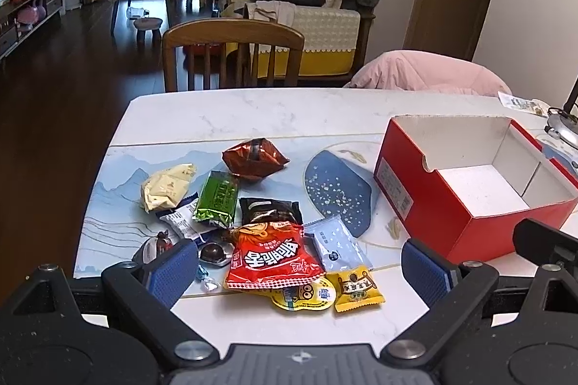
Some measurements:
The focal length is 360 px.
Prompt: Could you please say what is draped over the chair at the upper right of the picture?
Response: A pink garment or cloth

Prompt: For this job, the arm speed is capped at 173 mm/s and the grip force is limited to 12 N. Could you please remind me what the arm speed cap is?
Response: 173 mm/s

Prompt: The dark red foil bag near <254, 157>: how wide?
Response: 7.2 cm

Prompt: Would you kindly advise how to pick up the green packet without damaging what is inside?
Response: Please grip it gently by its sides and lift slowly, so the contents aren't crushed.

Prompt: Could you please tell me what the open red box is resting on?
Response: The open red box is resting on the table.

